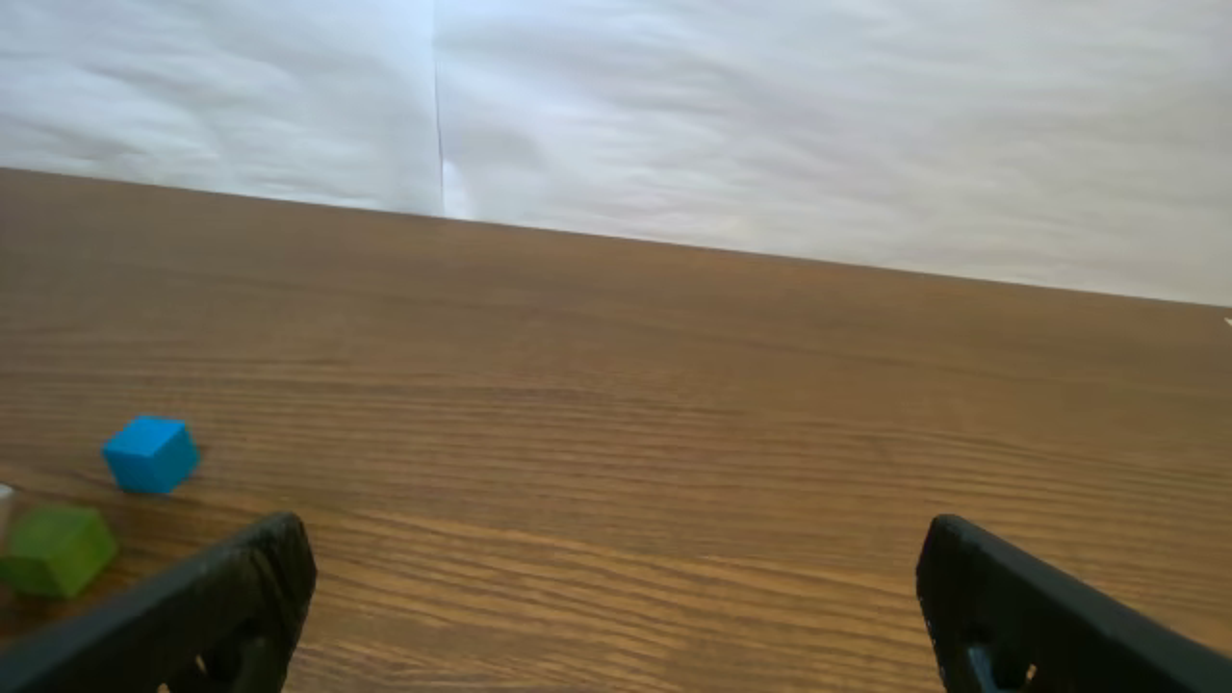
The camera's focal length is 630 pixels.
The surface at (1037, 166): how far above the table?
approx. 11.5 cm

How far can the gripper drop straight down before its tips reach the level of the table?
approx. 17.0 cm

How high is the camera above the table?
approx. 24.9 cm

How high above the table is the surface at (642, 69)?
approx. 16.0 cm

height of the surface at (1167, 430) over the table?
approx. 0.0 cm

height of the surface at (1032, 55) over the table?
approx. 20.3 cm

